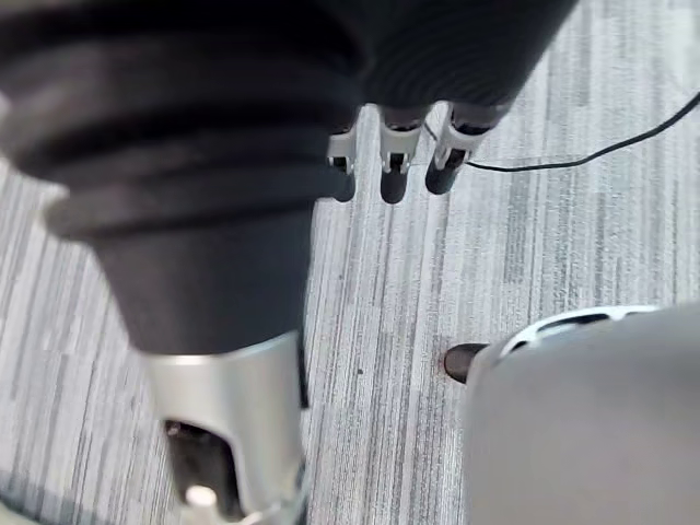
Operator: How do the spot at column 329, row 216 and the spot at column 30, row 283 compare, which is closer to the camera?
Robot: The spot at column 329, row 216
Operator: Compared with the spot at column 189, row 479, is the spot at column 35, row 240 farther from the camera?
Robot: Yep
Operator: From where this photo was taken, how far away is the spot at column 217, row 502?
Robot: 3 inches
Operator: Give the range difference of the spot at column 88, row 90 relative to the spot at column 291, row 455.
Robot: -1 inch
